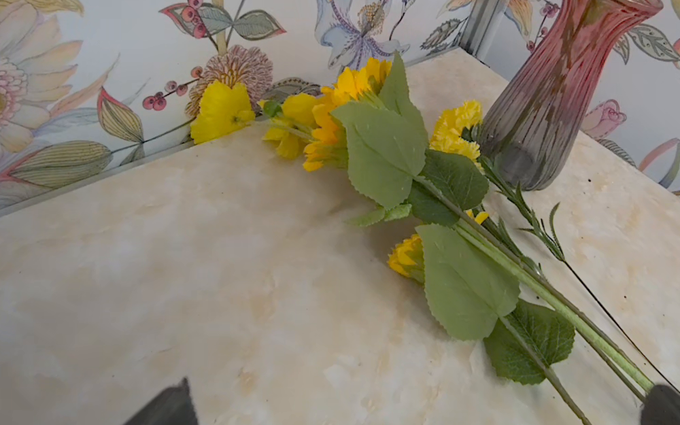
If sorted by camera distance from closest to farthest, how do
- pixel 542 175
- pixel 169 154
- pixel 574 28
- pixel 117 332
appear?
1. pixel 117 332
2. pixel 574 28
3. pixel 169 154
4. pixel 542 175

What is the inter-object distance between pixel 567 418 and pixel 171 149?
38.5 centimetres

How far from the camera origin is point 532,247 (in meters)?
0.430

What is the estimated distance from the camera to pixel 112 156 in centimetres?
40.5

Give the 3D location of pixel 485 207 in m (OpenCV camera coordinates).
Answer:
(0.151, -0.005, 0.452)

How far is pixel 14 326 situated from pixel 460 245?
273mm

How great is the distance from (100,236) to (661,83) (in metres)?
0.692

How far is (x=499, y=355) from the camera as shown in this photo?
0.332 meters

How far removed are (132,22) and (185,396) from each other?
0.306 m

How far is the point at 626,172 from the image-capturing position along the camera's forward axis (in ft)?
1.859

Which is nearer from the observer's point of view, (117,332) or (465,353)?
(117,332)

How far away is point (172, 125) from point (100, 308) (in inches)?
6.51

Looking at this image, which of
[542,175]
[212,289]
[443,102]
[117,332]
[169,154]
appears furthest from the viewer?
[443,102]

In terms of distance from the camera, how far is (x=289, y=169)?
0.430m

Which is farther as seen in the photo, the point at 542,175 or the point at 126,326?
the point at 542,175

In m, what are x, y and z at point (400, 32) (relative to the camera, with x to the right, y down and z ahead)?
(0.084, -0.228, 0.591)

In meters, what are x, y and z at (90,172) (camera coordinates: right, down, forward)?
(-0.191, -0.033, 0.400)

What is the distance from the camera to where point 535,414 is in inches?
12.70

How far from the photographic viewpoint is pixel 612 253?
0.449m

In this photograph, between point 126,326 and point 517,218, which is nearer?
point 126,326

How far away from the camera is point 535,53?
422 mm

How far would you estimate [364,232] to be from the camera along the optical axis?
39.8 centimetres
